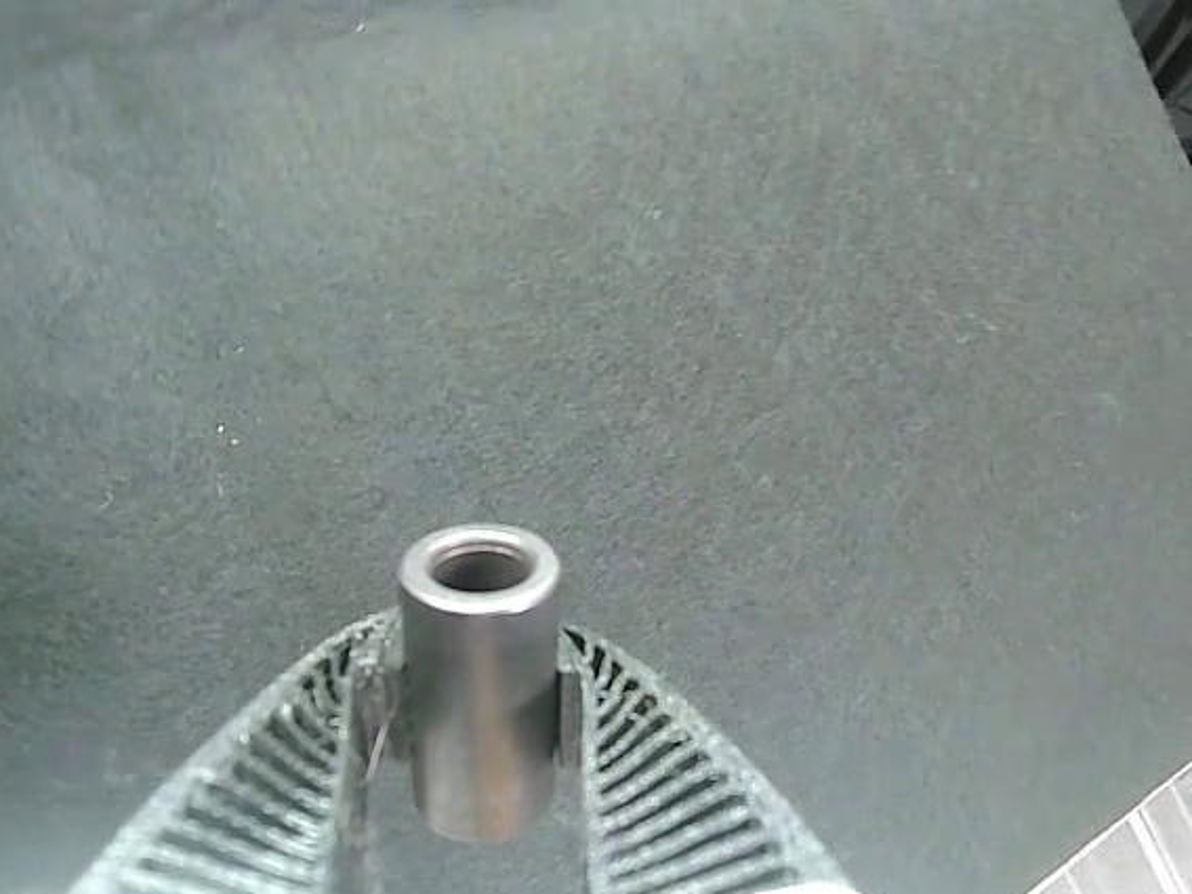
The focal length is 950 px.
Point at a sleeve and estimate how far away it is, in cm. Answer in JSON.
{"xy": [480, 621], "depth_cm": 10.9}
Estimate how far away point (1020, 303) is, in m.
0.32
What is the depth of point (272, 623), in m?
0.21
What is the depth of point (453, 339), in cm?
24.6
